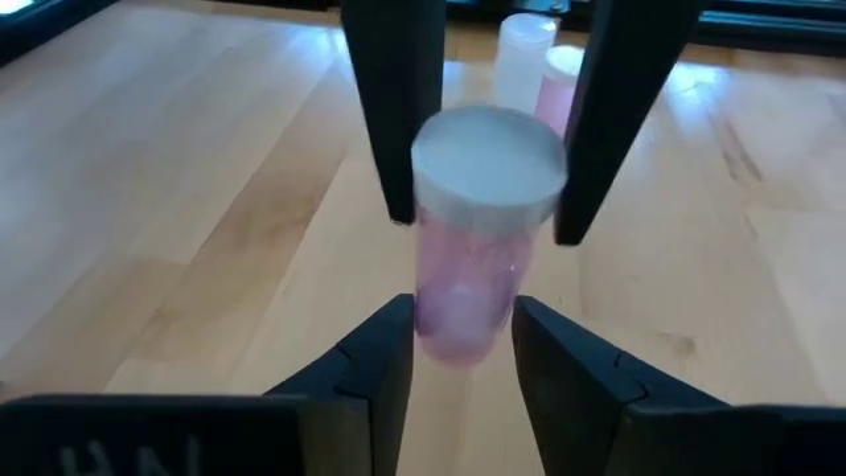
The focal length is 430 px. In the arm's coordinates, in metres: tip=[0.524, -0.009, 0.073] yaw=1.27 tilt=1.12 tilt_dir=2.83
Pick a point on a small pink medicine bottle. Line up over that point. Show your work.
Small pink medicine bottle: pixel (489, 164)
Where the gripper would land: (466, 316)
Offset right in the picture ≈ -0.002 m
Offset up in the picture ≈ -0.005 m, ignoring height (the point only appears above the landing spot because of the viewpoint)
Picture right, in the arm's axes = (cos(yaw), sin(yaw)) = (cos(1.27), sin(1.27)) = (0.296, 0.955)
Picture up, in the arm's axes = (-sin(yaw), cos(yaw)) = (-0.955, 0.296)
Move = offset right * picture right + offset up * picture up = -0.002 * (0.296, 0.955) + (-0.005) * (-0.955, 0.296) = (0.004, -0.003) m
Goal = tip + move = (0.524, -0.009) + (0.004, -0.003) = (0.528, -0.012) m
Distance to move = sqrt(0.004^2 + (-0.003)^2) = 0.005 m
Lined up before moving (within 0.02 m)? 0.005 < 0.02, so yes
